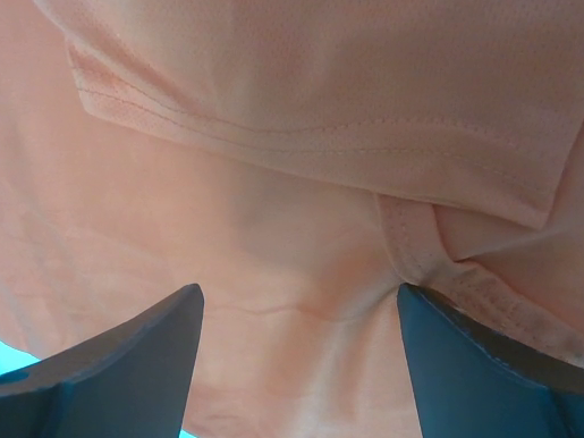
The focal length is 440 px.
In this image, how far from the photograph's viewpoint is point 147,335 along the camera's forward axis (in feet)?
0.32

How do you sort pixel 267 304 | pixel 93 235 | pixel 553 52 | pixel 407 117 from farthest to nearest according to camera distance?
1. pixel 93 235
2. pixel 267 304
3. pixel 407 117
4. pixel 553 52

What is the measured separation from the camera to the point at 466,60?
0.331 feet

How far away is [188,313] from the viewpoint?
0.13 metres

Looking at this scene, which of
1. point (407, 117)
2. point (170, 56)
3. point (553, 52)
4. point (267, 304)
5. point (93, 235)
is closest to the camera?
point (553, 52)

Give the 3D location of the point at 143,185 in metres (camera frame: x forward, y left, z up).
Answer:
(0.181, 0.060, 0.014)

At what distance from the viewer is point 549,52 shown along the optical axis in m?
0.09

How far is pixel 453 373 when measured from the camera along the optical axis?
3.77 inches

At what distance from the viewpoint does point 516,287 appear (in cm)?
12.3

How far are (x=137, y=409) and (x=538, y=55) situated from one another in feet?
0.37

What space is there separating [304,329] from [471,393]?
93 mm

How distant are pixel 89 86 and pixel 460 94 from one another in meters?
0.13

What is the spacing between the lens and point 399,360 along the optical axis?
155 millimetres

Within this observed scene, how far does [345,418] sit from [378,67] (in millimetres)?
146

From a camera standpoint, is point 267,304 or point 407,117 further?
point 267,304

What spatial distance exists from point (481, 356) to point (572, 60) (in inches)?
2.54

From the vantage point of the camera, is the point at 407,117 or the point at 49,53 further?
the point at 49,53

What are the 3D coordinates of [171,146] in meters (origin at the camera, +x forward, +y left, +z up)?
(0.163, 0.044, 0.027)

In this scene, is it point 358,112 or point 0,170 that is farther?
point 0,170

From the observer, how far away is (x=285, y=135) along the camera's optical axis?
13.0 cm

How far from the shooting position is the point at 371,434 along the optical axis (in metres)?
0.18

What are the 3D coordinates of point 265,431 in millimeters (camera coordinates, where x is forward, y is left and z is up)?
(222, 13, -110)

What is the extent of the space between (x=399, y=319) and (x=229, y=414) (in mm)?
124
